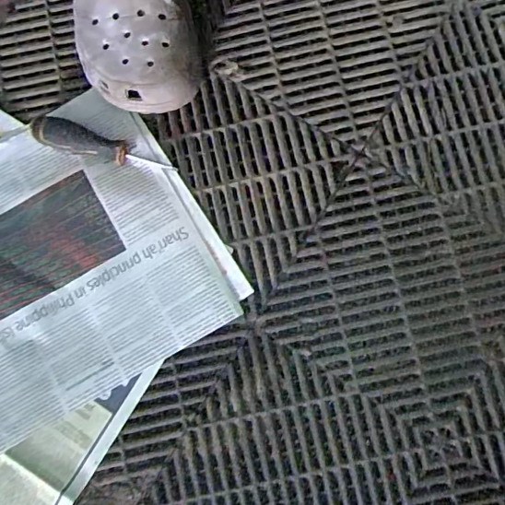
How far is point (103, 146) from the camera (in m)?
0.494
